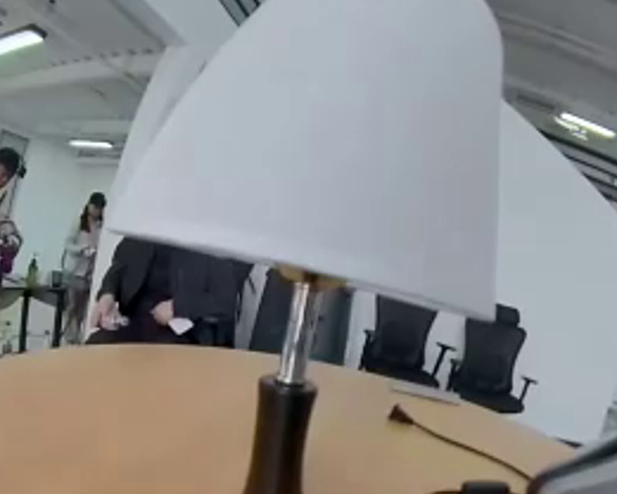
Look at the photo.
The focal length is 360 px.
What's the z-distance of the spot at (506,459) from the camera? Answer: 0.40 metres.
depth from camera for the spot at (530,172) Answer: 2.56 metres.
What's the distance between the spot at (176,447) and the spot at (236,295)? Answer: 1.40 metres.
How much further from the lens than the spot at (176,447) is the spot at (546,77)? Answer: 4.84 metres.
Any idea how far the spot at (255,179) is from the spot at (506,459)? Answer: 0.49 metres.
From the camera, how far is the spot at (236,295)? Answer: 1.74 metres.
